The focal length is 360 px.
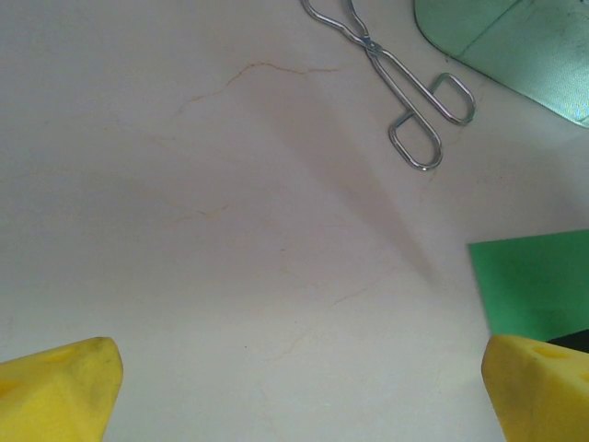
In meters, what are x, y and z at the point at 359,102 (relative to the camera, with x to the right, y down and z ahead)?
(0.048, -0.088, 0.271)

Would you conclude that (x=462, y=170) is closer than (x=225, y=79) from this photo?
No

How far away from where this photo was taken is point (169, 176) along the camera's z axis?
20.5cm

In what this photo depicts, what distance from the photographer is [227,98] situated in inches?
9.14

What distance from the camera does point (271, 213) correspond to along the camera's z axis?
8.71 inches

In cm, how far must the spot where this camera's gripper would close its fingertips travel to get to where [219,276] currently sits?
11.5

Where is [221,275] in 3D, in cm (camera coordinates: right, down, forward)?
(-4.1, 3.1, 20.0)

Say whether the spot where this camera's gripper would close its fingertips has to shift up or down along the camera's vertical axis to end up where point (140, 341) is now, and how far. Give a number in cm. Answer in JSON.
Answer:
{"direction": "down", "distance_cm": 2.5}

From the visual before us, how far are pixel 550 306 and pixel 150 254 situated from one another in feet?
0.989

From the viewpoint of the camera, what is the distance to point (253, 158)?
0.227 m

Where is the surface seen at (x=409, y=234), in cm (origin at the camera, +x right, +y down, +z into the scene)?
(8.1, 1.0, 25.5)

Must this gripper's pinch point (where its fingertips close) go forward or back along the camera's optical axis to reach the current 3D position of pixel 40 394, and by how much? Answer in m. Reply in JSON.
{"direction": "back", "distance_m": 0.026}

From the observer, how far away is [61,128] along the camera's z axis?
191mm

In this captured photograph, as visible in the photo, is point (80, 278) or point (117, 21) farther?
point (117, 21)

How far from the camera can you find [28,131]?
0.185m

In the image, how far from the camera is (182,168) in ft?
0.685

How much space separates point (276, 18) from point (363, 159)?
4.82 inches

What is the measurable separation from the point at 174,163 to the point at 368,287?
0.462 ft

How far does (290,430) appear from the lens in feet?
0.626

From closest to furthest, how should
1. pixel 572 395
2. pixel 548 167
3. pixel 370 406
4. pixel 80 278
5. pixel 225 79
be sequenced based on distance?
pixel 572 395 → pixel 80 278 → pixel 370 406 → pixel 225 79 → pixel 548 167

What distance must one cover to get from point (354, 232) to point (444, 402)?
0.400ft

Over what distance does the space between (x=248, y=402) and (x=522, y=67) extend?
354mm

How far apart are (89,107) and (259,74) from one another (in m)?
0.108

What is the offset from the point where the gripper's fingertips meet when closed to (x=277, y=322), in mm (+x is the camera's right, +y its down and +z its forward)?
(-11, 23, 111)

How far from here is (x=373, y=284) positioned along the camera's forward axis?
0.766 ft

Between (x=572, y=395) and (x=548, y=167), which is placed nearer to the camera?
(x=572, y=395)

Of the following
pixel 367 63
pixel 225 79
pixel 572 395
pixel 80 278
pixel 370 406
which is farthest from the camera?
pixel 367 63
